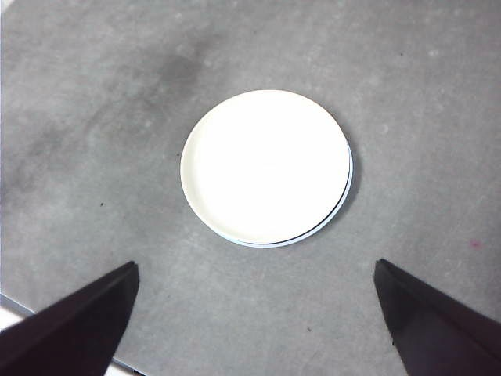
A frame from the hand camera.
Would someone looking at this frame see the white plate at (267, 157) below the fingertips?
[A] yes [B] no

B

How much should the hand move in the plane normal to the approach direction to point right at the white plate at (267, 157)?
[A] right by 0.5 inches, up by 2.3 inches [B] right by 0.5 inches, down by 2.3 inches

B

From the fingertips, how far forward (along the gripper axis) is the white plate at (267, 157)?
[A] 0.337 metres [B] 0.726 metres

A

